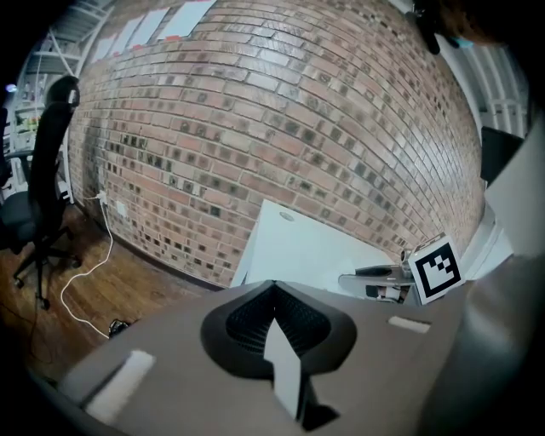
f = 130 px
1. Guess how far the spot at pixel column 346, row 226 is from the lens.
About 22 inches from the camera.
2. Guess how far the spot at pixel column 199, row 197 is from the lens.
About 20 inches from the camera.
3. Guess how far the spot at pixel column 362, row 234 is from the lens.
About 23 inches from the camera.
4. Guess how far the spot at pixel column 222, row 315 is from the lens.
About 2 inches from the camera.
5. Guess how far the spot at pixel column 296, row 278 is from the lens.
About 8 inches from the camera.
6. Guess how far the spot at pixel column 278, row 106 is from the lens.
About 14 inches from the camera.
